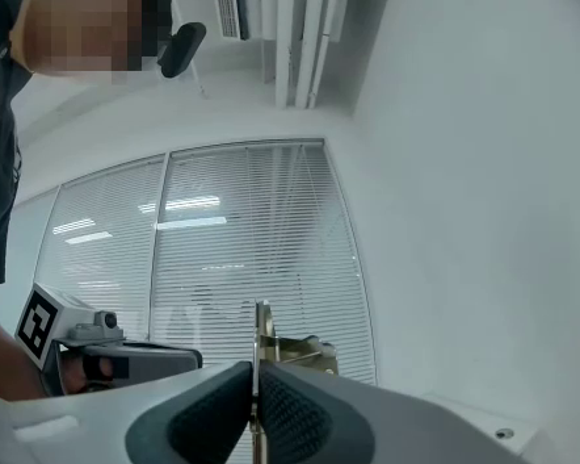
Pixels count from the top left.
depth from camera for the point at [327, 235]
~1.144 meters
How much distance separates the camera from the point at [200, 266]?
~0.956 meters
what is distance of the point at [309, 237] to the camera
~1.122 meters
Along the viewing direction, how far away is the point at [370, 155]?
~1.412 meters
